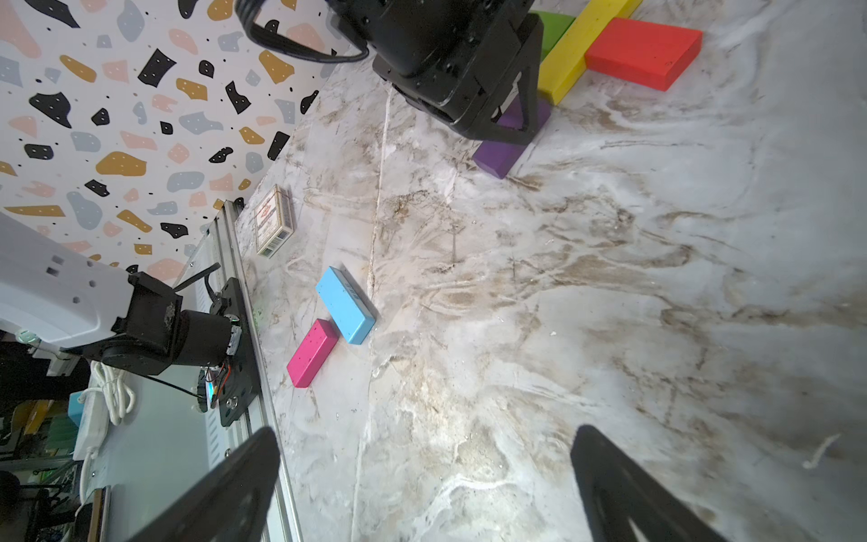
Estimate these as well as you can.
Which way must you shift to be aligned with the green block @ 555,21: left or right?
Right.
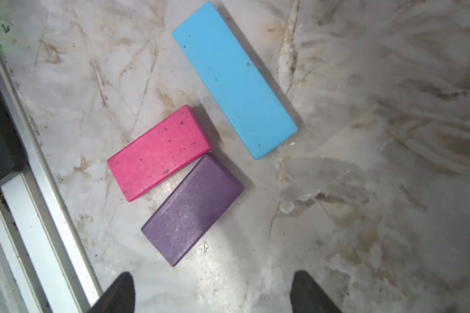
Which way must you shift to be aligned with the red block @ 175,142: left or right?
Left.
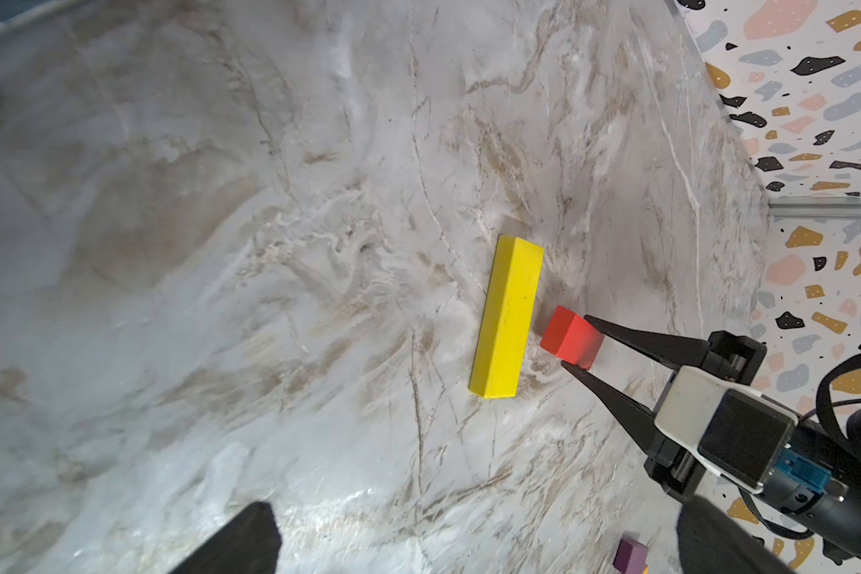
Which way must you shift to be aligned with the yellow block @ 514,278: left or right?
Right.
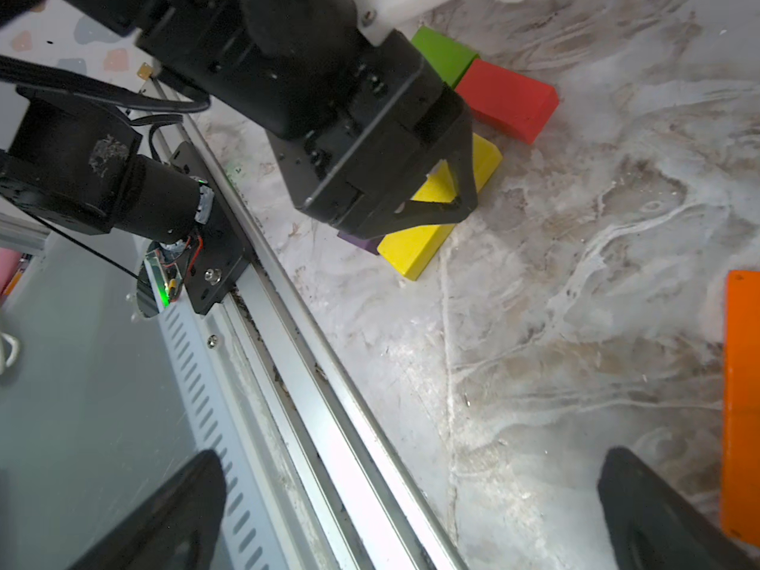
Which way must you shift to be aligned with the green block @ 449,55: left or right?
Right.
